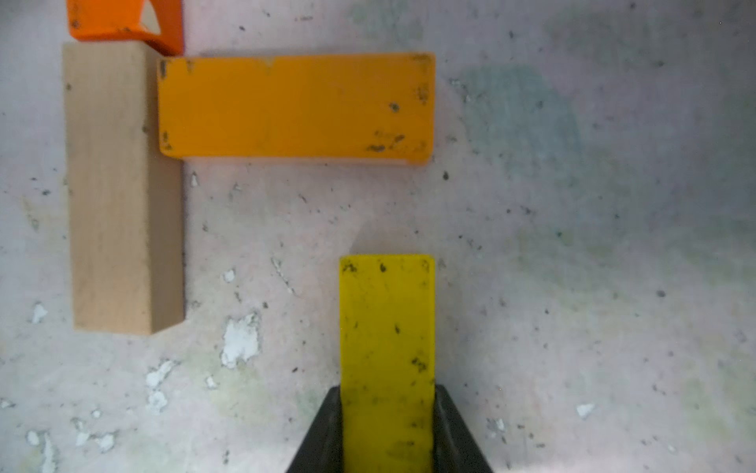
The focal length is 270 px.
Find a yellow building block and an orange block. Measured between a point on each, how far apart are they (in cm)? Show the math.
Yellow building block: at (397, 345), depth ~ 7.6 cm
Orange block: at (100, 20), depth ~ 8.3 cm
Gap in the image plane ~ 13.1 cm
Depth gap = 8.3 - 7.6 = 0.7 cm
Total distance = sqrt(gap in the image plane**2 + depth gap**2) = sqrt(13.1**2 + 0.7**2) = 13.1 cm
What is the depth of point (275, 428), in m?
0.104
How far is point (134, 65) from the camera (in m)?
0.084
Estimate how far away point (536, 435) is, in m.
0.095
